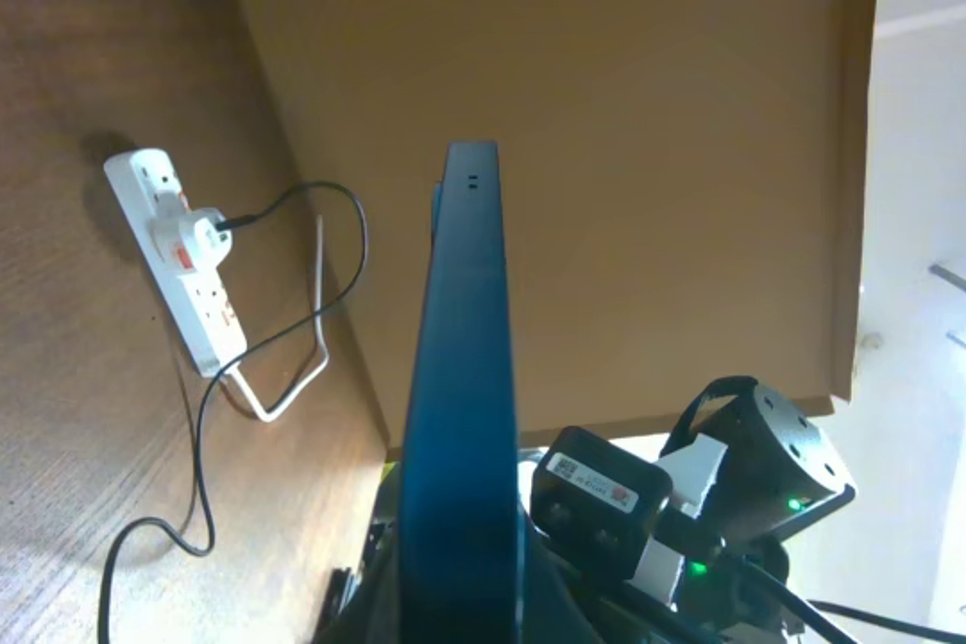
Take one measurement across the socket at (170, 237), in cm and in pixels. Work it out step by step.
Actual span ≈ 19.4 cm
Edge pixels: (131, 152), (227, 360)
Apparent span = √((227 − 131)² + (360 − 152)²) = 229 px
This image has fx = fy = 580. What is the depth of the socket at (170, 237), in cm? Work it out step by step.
Distance from the camera = focal length × actual span / apparent span = 580 × 19.4 / 229 = 49.1 cm
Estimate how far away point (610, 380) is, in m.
1.00
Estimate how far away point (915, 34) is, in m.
2.21
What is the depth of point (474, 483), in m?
0.07
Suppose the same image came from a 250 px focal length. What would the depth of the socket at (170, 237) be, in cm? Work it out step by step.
Distance from the camera = focal length × actual span / apparent span = 250 × 19.4 / 229 = 21.2 cm
